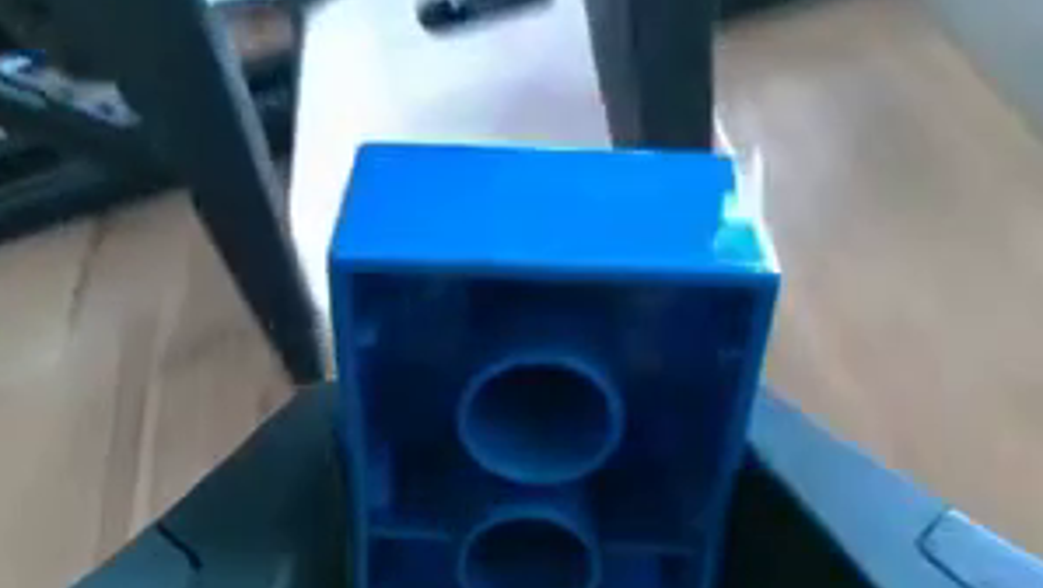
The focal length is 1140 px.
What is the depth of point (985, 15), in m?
0.410
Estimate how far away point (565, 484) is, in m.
0.091
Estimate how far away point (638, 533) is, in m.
0.091
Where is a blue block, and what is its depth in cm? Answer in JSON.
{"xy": [547, 278], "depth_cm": 7.9}
